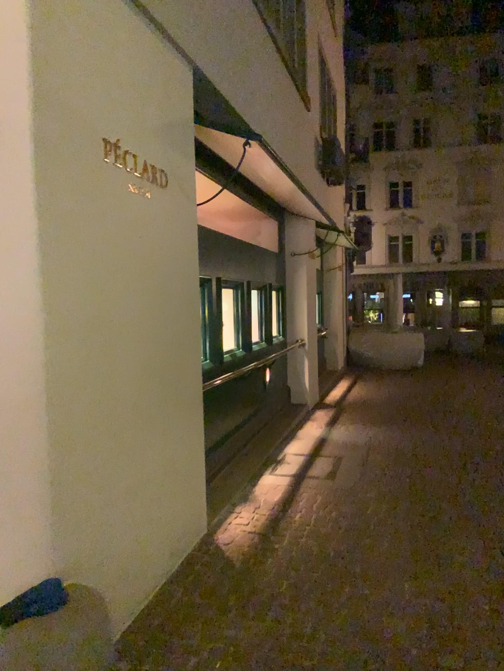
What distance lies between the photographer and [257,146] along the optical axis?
13.7 ft

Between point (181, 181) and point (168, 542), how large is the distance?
2.12 m

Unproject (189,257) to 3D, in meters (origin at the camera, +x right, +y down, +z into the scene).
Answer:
(-0.39, -0.45, 3.53)

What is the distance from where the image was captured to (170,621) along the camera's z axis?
2.69 m

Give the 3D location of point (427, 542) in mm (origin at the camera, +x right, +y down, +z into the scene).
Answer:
(1147, 1393, 3648)

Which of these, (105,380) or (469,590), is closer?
(105,380)

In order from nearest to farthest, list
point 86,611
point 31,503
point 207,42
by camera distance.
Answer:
point 86,611, point 31,503, point 207,42

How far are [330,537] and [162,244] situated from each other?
2.17 meters

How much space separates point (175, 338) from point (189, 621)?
1.51 metres

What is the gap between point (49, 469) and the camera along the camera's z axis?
2090 mm

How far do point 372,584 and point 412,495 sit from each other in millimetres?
1421

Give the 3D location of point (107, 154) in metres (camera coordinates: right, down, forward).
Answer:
(-0.64, -0.78, 2.52)

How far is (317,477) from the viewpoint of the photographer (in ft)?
15.5

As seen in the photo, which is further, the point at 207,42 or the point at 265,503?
the point at 265,503

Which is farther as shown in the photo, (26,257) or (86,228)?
(86,228)

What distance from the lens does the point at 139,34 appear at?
2826mm

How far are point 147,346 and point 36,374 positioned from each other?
849mm

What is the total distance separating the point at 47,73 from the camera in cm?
208

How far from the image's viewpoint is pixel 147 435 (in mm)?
2891

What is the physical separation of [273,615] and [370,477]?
7.14ft

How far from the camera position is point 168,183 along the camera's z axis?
324cm

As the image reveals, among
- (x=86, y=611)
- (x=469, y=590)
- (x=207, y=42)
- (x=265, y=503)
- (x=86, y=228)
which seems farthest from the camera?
(x=265, y=503)

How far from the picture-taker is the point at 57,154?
2.14m
